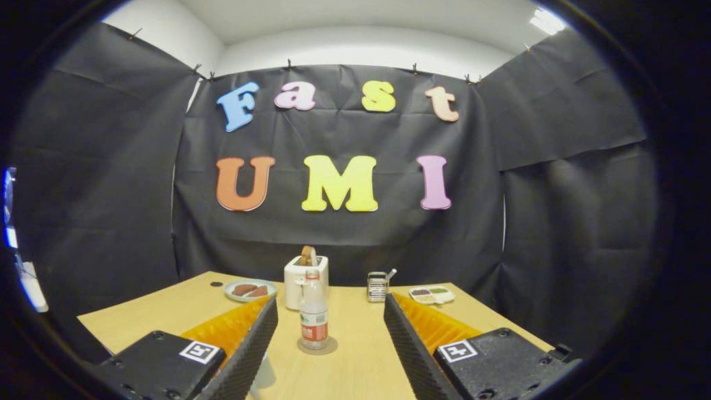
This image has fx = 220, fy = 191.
- What's the depth to the plate seen at (237, 293) (millimeters)? Answer in a sentence.
- Along the camera's viewing axis, the plate seen at (237, 293) is 614 millimeters out.
- What's the depth to the round coaster seen at (330, 347) (millimeters)? Answer in a sentence.
- Along the camera's viewing axis, the round coaster seen at (330, 347) is 380 millimeters out.
- What's the depth to the white dish seen at (431, 293) (millimeters)? Answer in a sentence.
- Along the camera's viewing axis, the white dish seen at (431, 293) is 718 millimeters out.
- What's the depth to the point at (240, 130) (millimeters)? Answer in a sentence.
- Along the camera's viewing axis, the point at (240, 130) is 1062 millimeters out.
